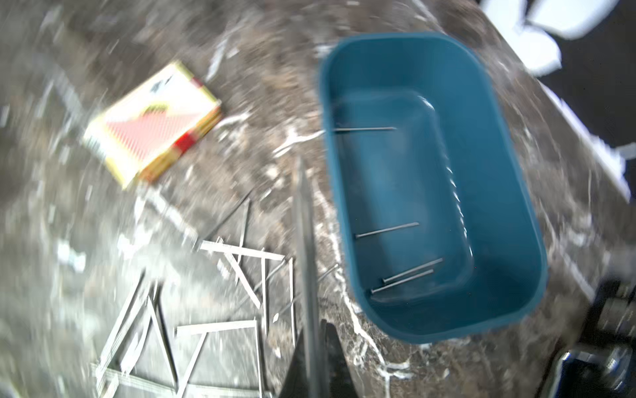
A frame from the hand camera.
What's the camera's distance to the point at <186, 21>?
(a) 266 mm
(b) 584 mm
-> a
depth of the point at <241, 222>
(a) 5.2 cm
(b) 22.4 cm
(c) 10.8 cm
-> b
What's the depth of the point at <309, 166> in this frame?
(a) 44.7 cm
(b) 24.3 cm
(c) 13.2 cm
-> b
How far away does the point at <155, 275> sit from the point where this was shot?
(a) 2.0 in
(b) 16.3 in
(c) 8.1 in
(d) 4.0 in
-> c
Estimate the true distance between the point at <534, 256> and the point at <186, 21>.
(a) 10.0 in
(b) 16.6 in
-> b
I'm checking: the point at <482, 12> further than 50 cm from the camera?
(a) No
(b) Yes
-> a
